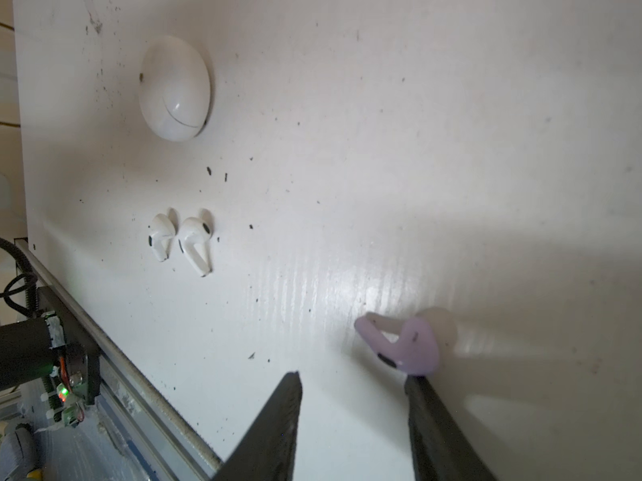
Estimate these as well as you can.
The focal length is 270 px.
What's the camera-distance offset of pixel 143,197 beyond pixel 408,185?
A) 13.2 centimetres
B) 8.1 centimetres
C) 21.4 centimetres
A)
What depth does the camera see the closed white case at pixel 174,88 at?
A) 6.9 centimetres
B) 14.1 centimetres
B)
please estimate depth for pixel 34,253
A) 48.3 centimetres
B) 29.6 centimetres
A)
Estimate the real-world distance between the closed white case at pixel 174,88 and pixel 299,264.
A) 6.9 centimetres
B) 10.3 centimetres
B)
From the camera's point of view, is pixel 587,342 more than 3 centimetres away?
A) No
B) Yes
B)
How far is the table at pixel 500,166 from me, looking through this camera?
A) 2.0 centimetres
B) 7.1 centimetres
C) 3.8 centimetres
B)
